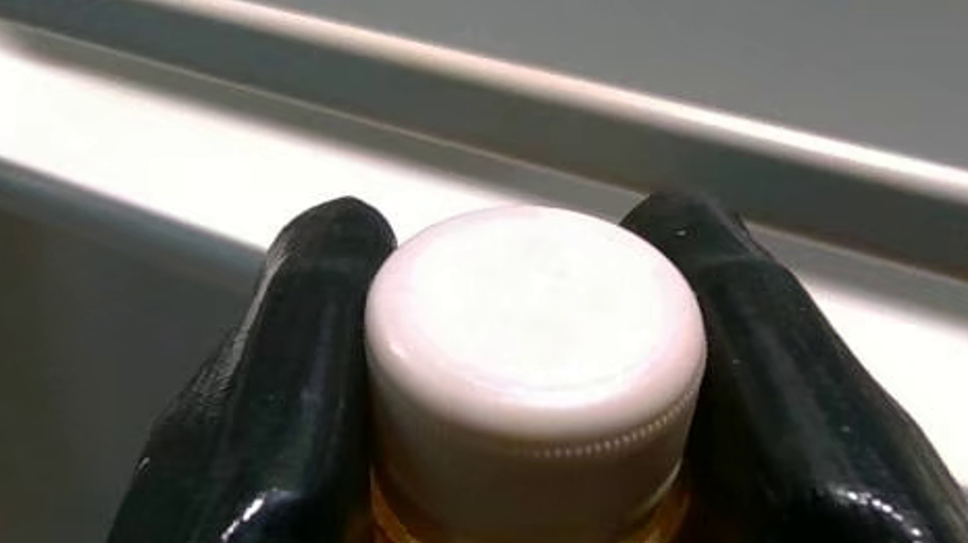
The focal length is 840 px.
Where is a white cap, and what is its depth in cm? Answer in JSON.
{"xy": [536, 338], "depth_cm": 6.6}
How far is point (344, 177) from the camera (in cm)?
15.3
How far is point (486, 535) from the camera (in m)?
0.065
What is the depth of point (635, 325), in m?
0.067
